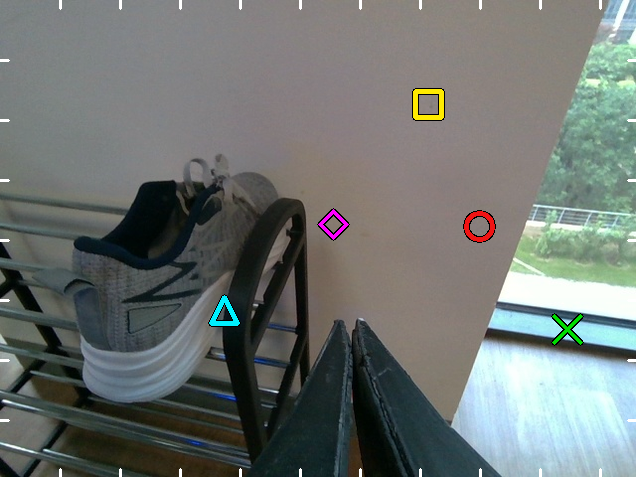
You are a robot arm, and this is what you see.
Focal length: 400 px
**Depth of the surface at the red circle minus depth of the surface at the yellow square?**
6.9 cm

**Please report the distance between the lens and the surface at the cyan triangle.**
28.0 cm

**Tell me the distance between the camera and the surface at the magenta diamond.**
48.5 cm

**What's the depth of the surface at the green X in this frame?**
100.0 cm

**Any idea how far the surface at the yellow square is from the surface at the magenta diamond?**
17.6 cm

